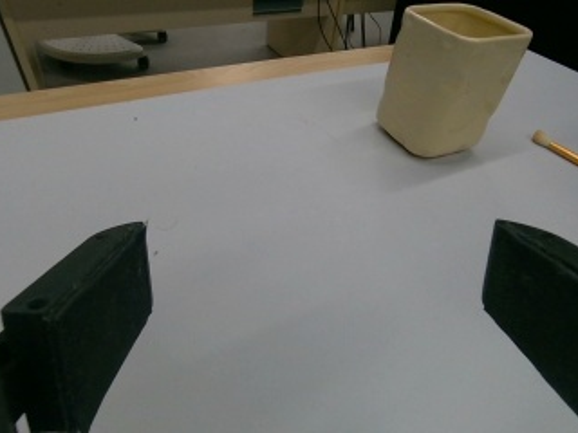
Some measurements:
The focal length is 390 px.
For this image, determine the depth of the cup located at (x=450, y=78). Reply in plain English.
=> That's 303 millimeters.
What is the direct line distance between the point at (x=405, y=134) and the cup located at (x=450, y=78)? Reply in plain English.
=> Close to 64 millimeters.
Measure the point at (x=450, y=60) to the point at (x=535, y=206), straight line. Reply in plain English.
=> approx 140 millimeters
